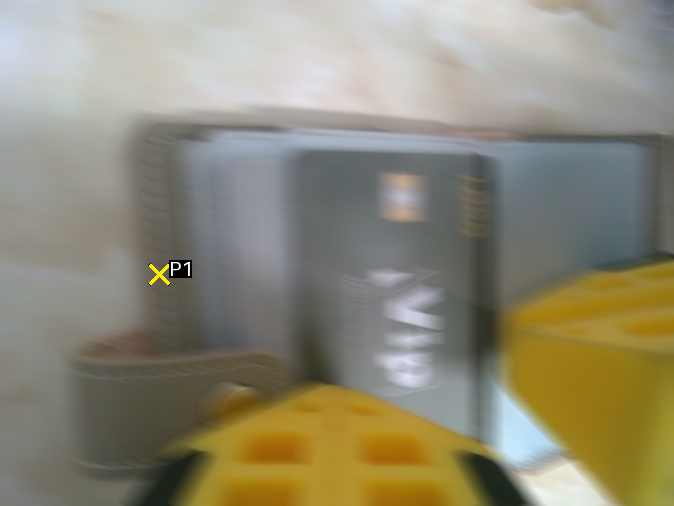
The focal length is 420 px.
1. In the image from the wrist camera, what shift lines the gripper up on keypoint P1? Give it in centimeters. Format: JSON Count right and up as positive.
{"right_cm": -3.7, "up_cm": 3.0}
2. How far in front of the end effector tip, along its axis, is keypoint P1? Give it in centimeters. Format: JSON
{"answer_cm": 0.7}
